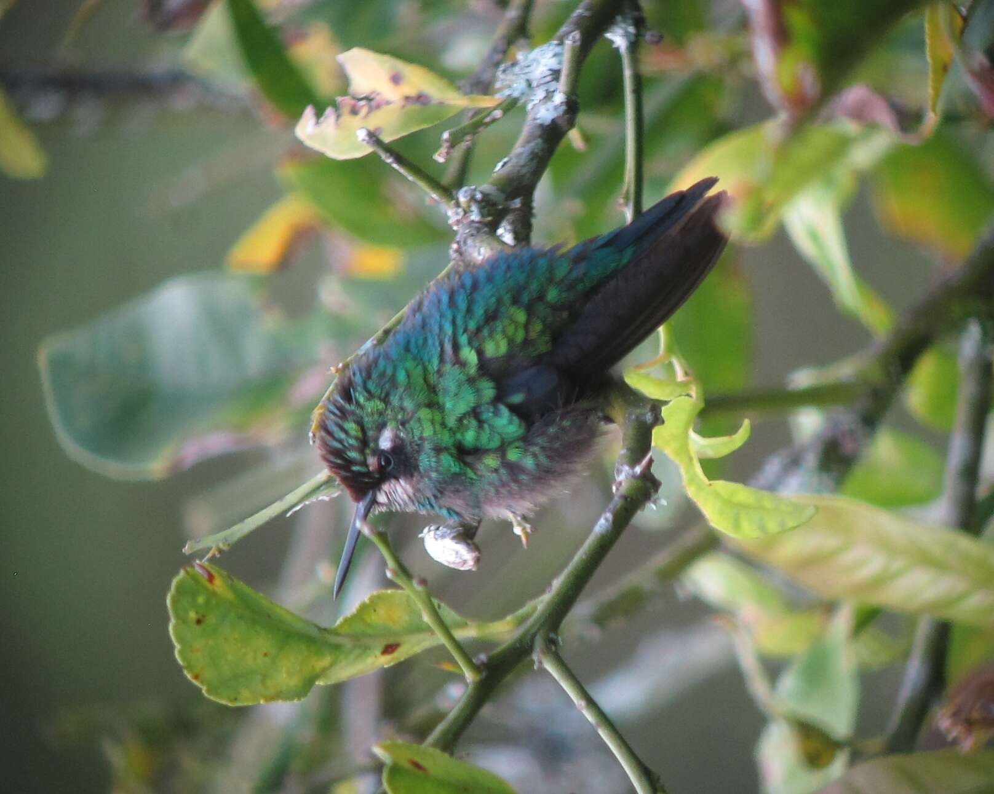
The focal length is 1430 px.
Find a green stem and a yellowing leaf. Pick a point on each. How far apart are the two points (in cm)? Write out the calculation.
Green stem: at (574, 571), depth ≈ 17.7 cm
Yellowing leaf: at (291, 643), depth ≈ 18.7 cm
Difference in the image plane ≈ 3.8 cm
Depth difference = 18.7 - 17.7 = 1.0 cm
Distance = sqrt(difference in the image plane^2 + depth difference^2) = sqrt(3.8^2 + 1.0^2) = 3.9 cm
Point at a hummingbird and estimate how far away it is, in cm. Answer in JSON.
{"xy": [508, 371], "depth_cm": 22.1}
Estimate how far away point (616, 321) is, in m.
0.210
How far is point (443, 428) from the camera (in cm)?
22.3
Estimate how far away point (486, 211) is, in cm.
20.1
